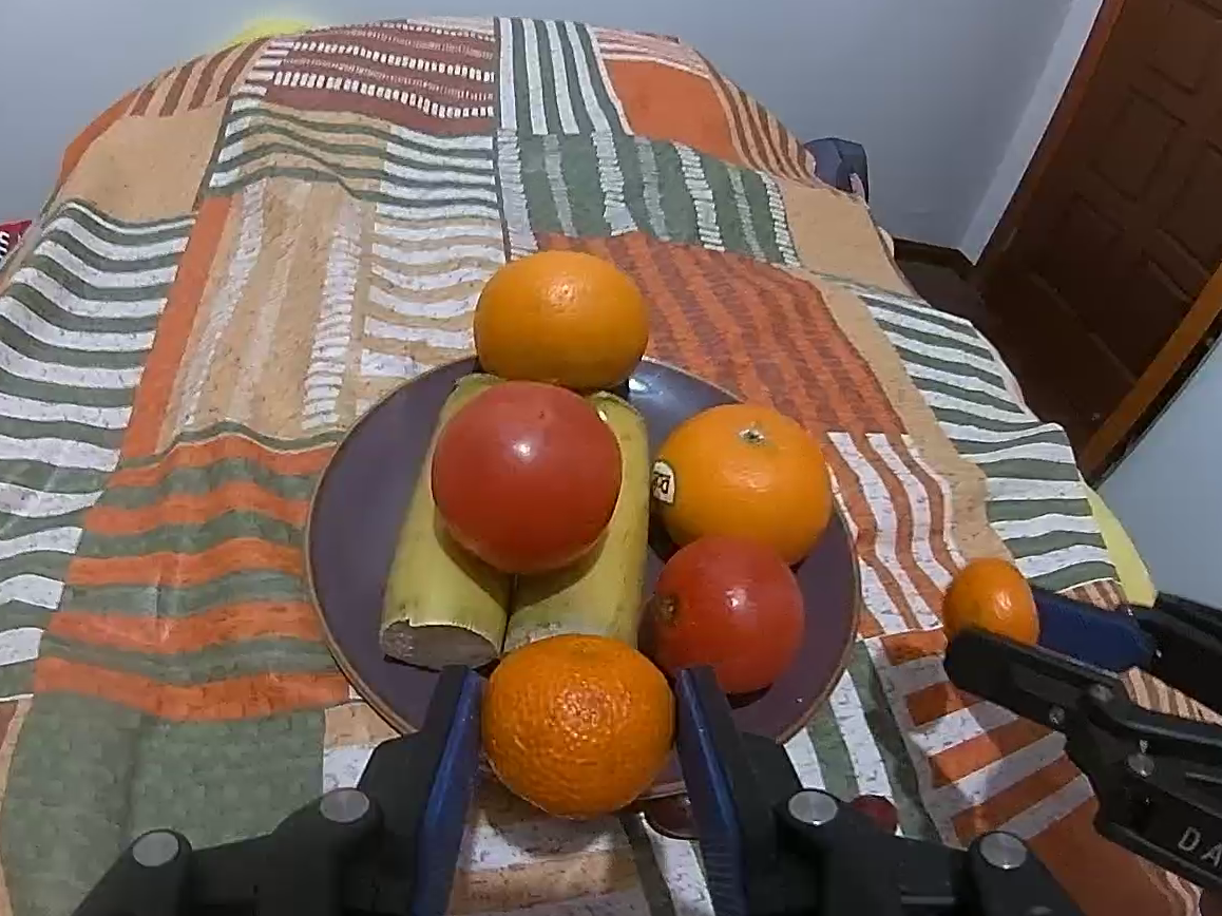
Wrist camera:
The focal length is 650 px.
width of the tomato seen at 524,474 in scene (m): 0.048
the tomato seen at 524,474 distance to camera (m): 0.150
